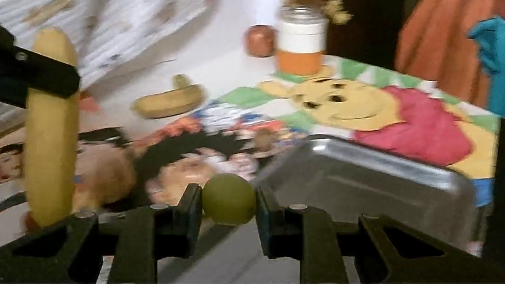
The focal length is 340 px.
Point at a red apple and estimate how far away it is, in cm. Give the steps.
Pixel: (260, 39)
Edges: (260, 25), (260, 58)
Size in pixels = 58 - 25 = 33 px
Real size ≈ 6.3 cm
Depth = focal length * real size / size in pixels = 340 * 6.3 / 33 = 64.9 cm
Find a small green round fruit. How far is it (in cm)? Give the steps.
Pixel: (227, 199)
Edges: (228, 174), (228, 225)
Size in pixels = 225 - 174 = 51 px
Real size ≈ 2.1 cm
Depth = focal length * real size / size in pixels = 340 * 2.1 / 51 = 14.0 cm
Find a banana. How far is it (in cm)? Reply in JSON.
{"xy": [49, 125], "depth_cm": 17.3}
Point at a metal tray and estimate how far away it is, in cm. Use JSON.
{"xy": [385, 166], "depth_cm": 32.4}
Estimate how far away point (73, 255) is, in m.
0.065
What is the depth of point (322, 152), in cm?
36.6
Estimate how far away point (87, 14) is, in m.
0.410
